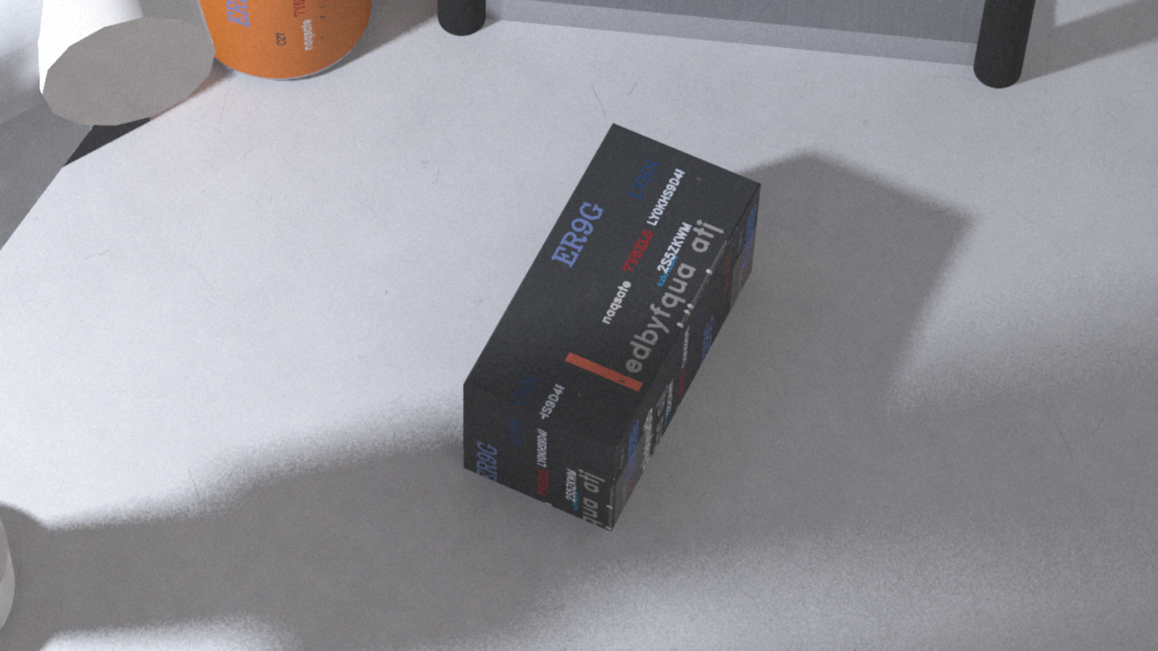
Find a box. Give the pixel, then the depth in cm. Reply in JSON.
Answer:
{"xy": [610, 326], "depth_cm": 156.2}

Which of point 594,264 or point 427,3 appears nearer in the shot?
point 594,264

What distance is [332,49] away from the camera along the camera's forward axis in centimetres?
168.4

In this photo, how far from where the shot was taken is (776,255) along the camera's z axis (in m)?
1.656

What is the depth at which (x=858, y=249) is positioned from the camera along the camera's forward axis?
5.441 feet

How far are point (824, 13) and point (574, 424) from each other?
0.247 metres

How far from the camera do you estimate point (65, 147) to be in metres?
1.319

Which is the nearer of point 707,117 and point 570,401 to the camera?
point 570,401

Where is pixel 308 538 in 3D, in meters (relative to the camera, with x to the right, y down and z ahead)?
(-0.102, 0.080, 1.588)

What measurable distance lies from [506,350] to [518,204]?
12.4 cm

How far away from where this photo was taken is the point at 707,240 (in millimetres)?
1582

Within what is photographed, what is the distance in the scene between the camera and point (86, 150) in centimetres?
167.1

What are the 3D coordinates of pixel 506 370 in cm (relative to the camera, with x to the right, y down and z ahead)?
(-2.7, 1.7, 155.1)

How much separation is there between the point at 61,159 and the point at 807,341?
40.5 centimetres

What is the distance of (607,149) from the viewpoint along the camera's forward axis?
5.255 feet

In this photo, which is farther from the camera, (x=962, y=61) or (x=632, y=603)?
(x=962, y=61)

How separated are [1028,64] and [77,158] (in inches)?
15.16

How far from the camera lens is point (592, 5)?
66.78 inches
